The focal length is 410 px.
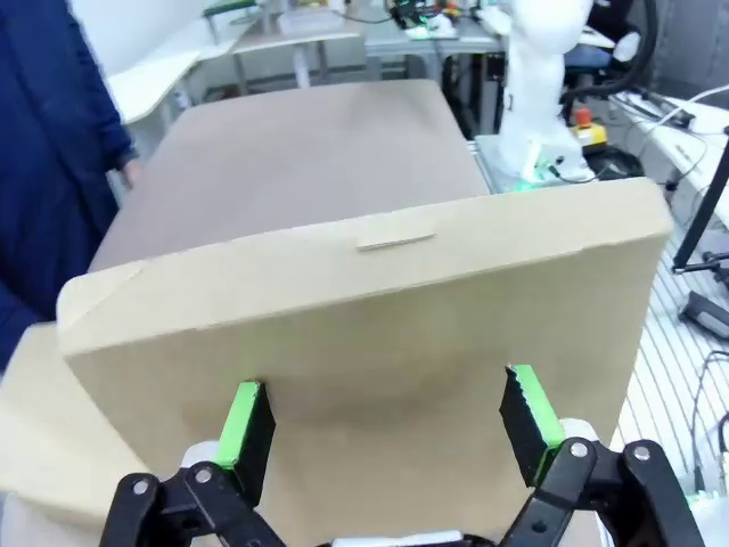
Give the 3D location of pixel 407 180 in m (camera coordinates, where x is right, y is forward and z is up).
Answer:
(0.063, 0.594, 0.145)

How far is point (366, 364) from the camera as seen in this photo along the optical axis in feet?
0.435

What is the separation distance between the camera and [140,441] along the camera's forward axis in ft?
0.459

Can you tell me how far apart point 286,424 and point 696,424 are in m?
0.599

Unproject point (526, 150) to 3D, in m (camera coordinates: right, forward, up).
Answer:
(0.327, 0.761, 0.258)

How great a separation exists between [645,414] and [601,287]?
486 millimetres

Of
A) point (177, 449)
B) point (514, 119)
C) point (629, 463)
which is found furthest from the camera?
point (514, 119)

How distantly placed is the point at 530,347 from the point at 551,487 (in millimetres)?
69

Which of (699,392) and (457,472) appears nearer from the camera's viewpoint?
(457,472)

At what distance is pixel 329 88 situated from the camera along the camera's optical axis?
33.52 inches

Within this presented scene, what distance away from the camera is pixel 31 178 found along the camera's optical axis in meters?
0.471

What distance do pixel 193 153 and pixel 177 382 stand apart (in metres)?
0.688

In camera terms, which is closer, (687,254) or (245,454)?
(245,454)

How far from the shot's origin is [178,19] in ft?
7.471

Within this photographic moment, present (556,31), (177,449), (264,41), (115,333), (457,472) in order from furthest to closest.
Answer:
(264,41)
(556,31)
(457,472)
(177,449)
(115,333)

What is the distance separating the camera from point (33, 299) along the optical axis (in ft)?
1.663

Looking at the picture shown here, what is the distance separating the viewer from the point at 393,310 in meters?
0.122

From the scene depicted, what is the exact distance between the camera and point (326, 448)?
155 mm

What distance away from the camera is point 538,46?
57.3 cm

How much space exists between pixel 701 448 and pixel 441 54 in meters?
1.645

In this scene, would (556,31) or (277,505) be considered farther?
(556,31)

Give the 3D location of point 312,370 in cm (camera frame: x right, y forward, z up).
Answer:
(-1.7, 13.2, -3.0)

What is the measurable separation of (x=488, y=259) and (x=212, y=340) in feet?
0.288
